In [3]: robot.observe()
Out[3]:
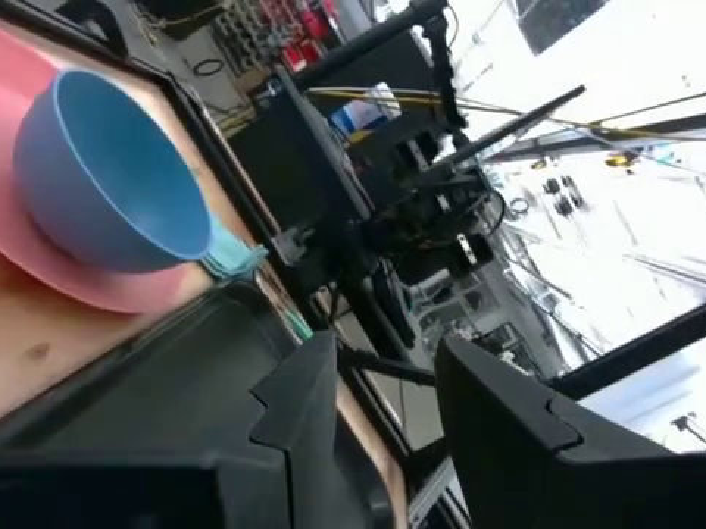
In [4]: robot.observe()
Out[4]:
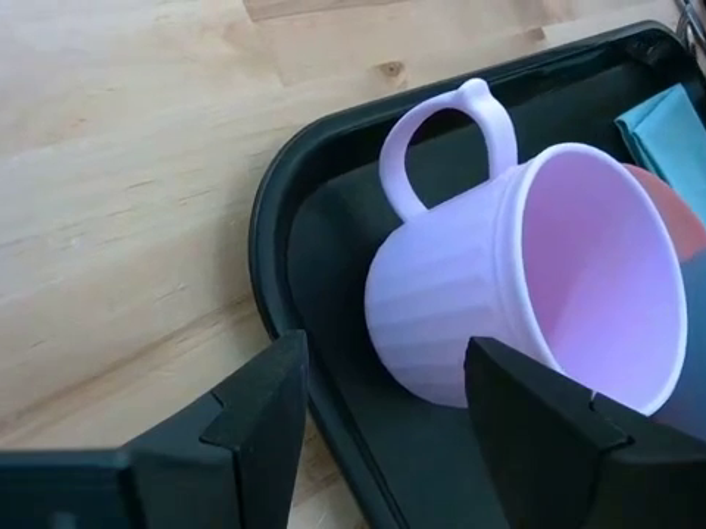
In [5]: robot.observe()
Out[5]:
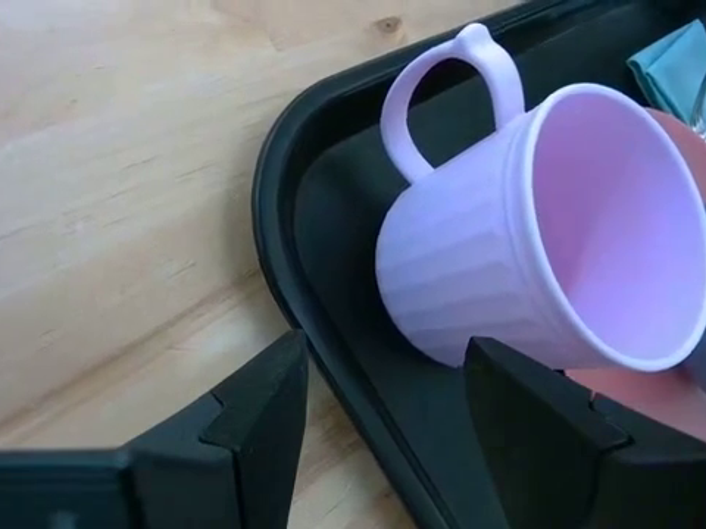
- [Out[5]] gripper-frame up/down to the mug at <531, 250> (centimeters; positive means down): -1.9
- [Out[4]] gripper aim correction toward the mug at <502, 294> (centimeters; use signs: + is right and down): +3.2, -0.5
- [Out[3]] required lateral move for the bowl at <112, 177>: left
